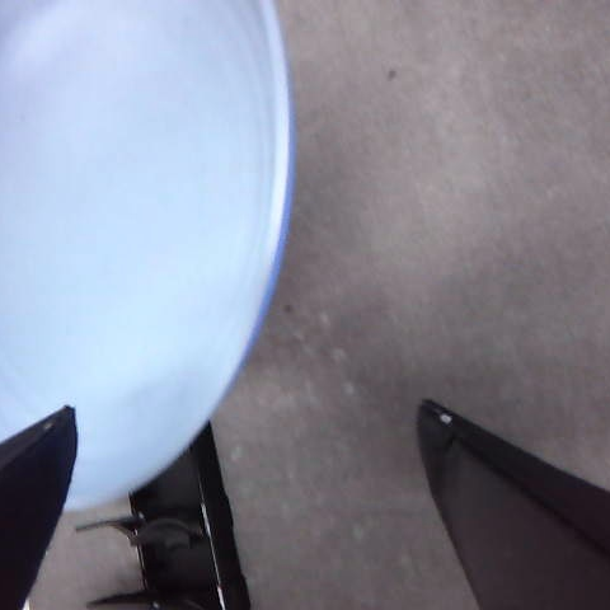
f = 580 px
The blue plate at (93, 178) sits 13.5 cm from the gripper's fingertips.
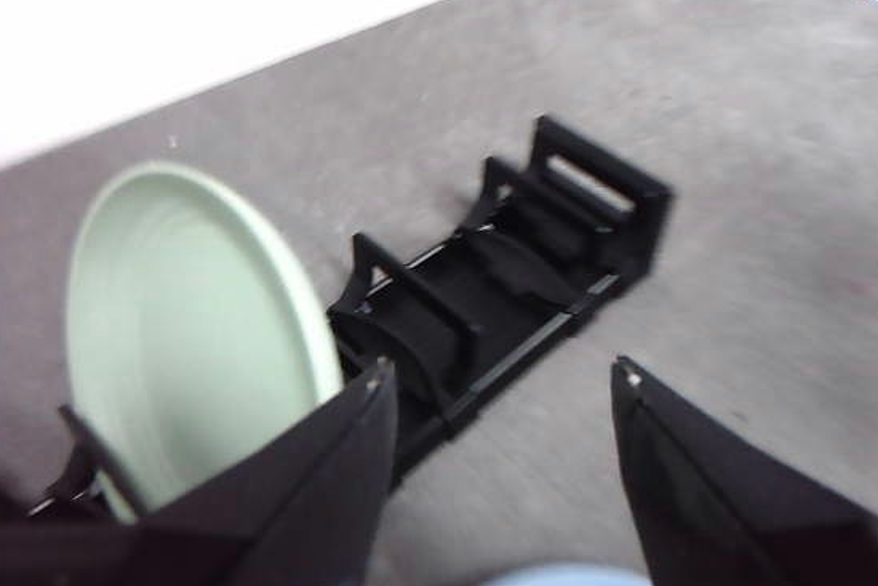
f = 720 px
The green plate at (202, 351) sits 25.6 cm from the gripper's fingertips.
